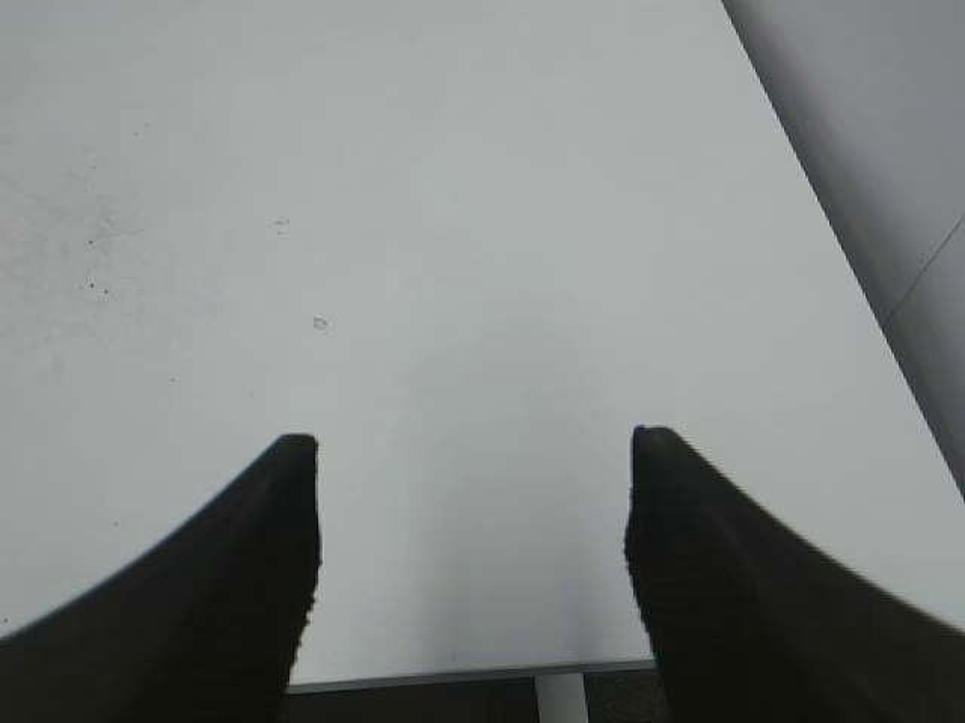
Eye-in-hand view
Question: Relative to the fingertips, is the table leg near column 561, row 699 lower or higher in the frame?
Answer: lower

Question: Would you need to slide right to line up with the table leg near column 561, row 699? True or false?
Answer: true

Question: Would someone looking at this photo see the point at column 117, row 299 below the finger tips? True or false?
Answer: false

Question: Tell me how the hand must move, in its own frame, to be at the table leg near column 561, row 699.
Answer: 3.9 cm right, 21.4 cm down and 13.5 cm forward

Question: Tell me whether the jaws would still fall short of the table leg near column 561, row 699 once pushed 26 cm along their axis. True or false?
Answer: false

